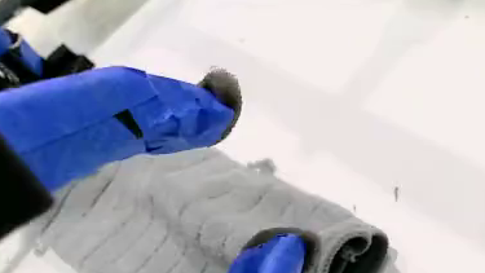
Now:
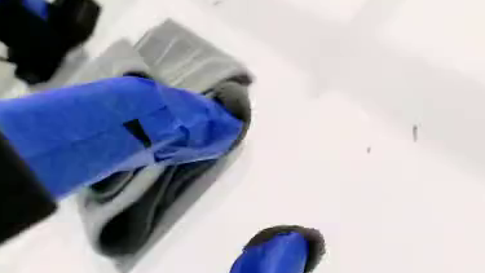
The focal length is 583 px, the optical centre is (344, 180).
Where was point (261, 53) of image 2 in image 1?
[256, 116]
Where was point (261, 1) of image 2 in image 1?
[255, 68]
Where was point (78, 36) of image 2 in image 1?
hidden
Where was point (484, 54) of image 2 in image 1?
[455, 128]
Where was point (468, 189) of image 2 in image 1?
[442, 244]
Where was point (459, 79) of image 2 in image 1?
[434, 148]
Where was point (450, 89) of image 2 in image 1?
[426, 157]
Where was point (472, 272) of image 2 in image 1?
out of view
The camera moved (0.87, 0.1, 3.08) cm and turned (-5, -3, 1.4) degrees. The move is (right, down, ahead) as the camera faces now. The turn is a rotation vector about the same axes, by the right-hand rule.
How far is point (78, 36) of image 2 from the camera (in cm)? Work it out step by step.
In image 1: hidden, so can't triangulate
Depth by eye ≈ 53.9 cm
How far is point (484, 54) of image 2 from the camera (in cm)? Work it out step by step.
In image 1: (455, 128)
Lens distortion: small
Without the rotation = (455, 128) rotated by (5, 3, -1.4) degrees = (487, 72)
Shift in y = 72 - 54 = 18 px
Pixels from centre = 72 - 180 = -108 px
Depth = (focal length * move down - pixels from centre * move ahead) / shift = (583 * 0.1 - (-108) * 3.08) / 18 = (58.3 - (-332.64)) / 18 = 390.94 / 18 = 21.7 cm
